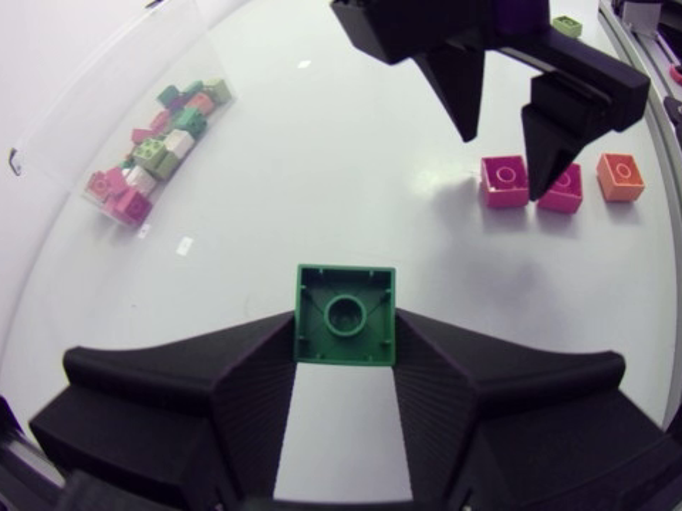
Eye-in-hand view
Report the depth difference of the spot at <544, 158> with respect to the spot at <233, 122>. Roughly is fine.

-23cm

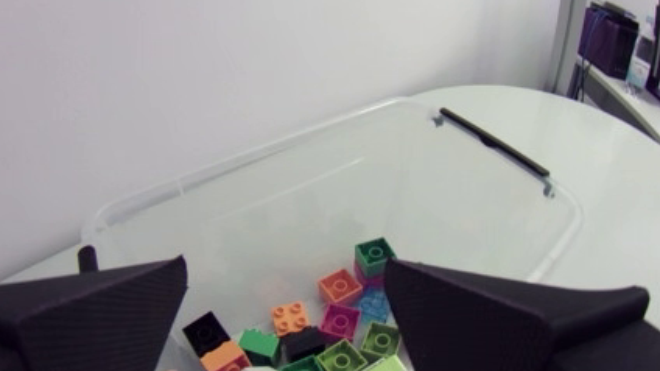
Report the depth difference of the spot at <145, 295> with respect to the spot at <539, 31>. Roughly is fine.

-102cm

